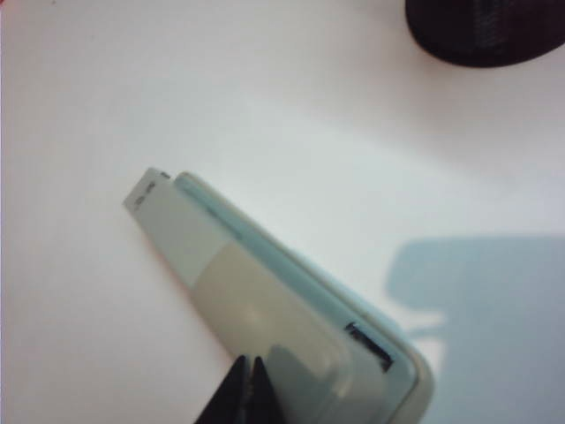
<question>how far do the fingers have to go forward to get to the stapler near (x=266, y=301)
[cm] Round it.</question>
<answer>3 centimeters</answer>
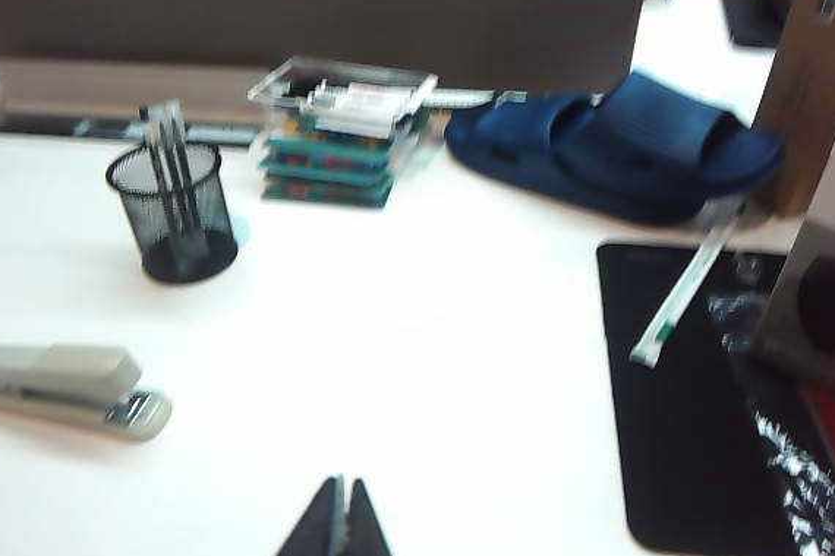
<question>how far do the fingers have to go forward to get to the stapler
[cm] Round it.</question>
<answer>27 centimeters</answer>
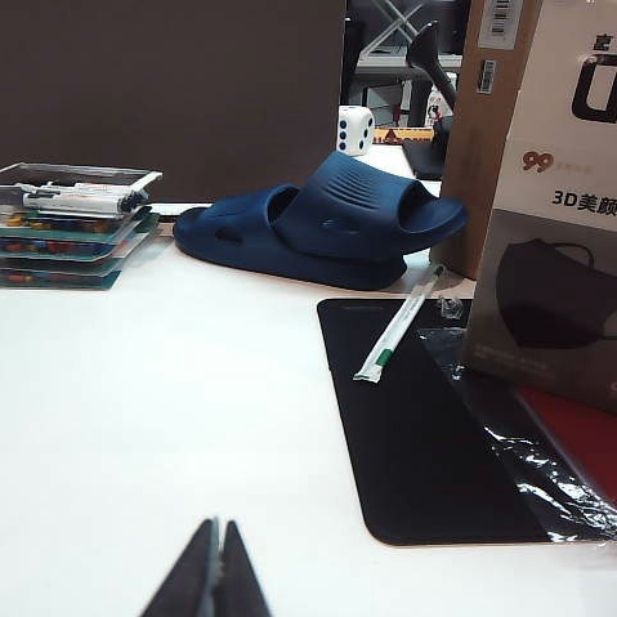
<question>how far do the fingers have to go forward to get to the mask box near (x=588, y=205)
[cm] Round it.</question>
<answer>27 centimeters</answer>
